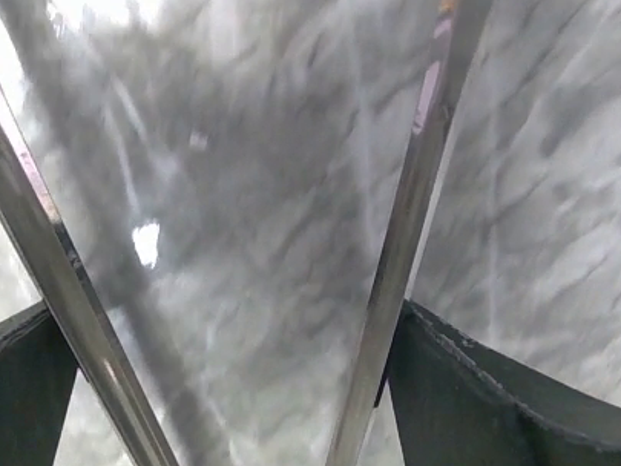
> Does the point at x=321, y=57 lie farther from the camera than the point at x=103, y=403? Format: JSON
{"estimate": false}
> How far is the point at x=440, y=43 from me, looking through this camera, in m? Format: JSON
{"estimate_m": 0.127}
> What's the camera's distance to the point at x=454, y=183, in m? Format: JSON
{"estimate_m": 0.141}
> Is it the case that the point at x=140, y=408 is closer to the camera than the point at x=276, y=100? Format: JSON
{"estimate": false}
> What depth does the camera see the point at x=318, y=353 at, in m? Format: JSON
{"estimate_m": 0.160}
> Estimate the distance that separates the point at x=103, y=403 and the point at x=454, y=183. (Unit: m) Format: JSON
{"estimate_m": 0.103}
